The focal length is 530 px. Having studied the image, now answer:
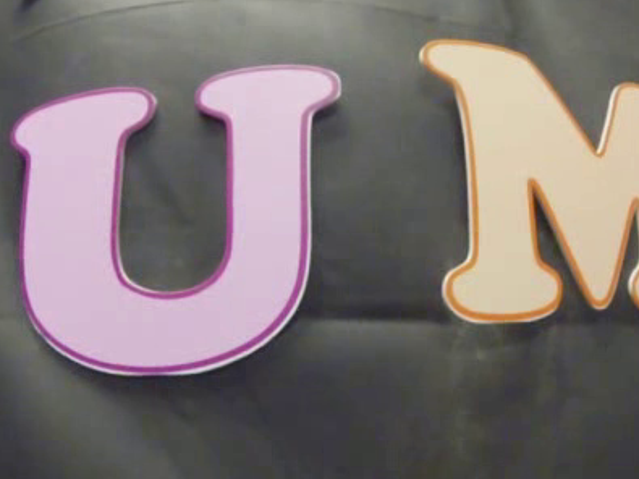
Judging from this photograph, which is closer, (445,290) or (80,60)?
(445,290)

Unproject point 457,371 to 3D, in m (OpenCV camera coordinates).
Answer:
(0.108, 0.116, 0.393)

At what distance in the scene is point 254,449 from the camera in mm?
367

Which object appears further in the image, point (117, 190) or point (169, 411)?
point (117, 190)

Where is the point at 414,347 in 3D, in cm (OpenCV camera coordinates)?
(7.4, 9.4, 39.8)

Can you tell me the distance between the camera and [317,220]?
1.398ft

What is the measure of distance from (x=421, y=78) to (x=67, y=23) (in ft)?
1.250

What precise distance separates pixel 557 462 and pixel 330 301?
24.6cm

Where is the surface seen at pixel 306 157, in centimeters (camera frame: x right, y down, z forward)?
(-1.1, -7.9, 44.1)

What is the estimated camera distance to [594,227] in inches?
17.28

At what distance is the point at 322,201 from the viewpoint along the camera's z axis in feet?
1.417

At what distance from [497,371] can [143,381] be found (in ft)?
0.924

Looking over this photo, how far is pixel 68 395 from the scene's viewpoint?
373mm

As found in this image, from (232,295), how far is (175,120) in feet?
0.627

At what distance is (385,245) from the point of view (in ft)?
1.388

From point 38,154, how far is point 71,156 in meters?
0.038

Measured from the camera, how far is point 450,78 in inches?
18.80

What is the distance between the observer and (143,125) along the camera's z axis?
1.484 ft

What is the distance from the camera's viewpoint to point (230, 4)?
50.5 centimetres

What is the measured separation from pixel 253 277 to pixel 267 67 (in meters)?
0.228

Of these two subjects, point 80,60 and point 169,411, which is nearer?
point 169,411
